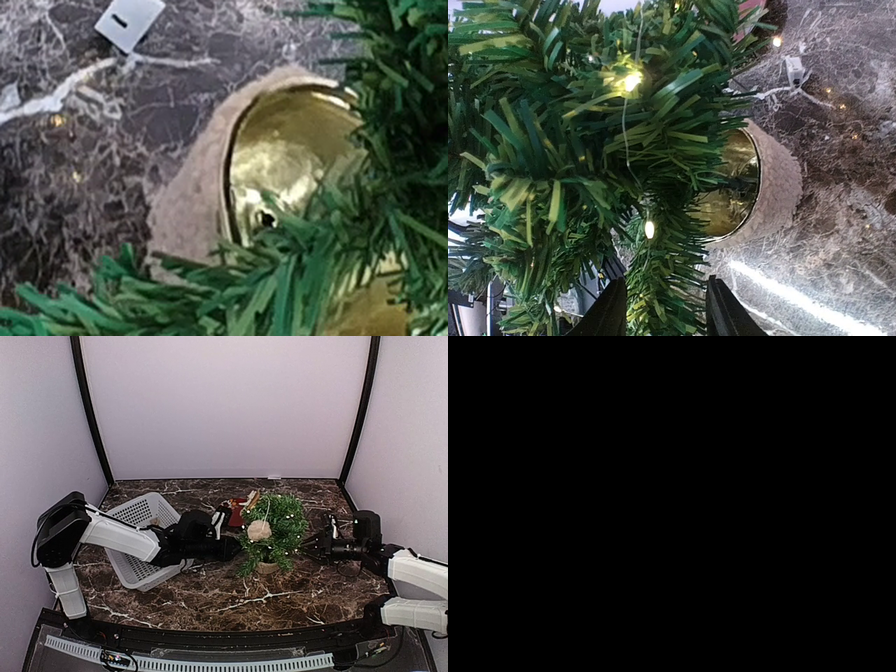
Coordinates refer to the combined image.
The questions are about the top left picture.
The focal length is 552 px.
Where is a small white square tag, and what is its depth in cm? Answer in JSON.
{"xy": [129, 15], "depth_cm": 24.9}
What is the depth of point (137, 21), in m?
0.25
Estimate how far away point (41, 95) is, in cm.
21.1
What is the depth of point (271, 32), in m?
0.29
